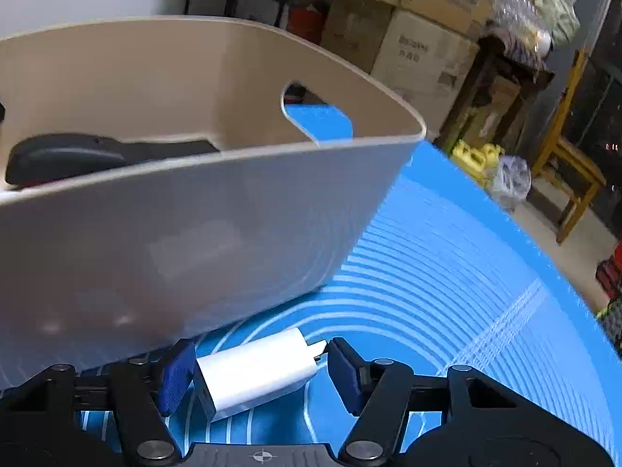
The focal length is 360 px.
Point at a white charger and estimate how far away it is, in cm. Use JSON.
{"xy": [234, 380], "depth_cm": 12.8}
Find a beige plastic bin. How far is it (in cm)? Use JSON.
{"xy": [88, 271], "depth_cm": 10.3}
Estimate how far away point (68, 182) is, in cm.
7.6
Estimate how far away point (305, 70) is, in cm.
22.5
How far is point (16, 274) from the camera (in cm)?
8.7
